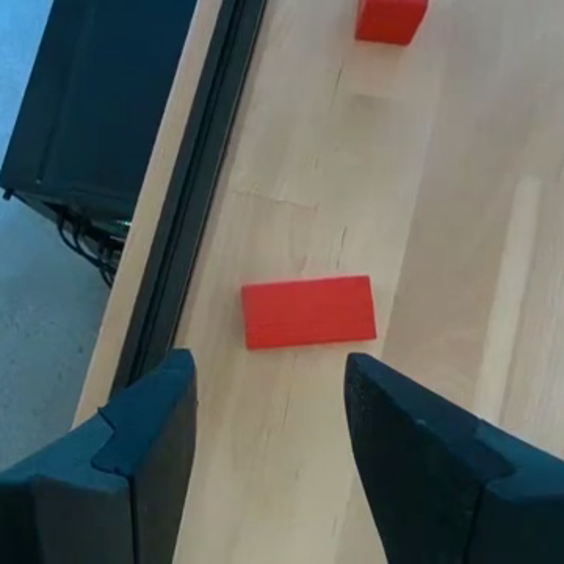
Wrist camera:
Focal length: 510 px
The approach depth from the fingertips to the small red rectangular block located at <304, 312> is about 123 mm.
Centering the tool tip on the small red rectangular block located at <304, 312> calls for a sideways translation of 25 mm to the right.
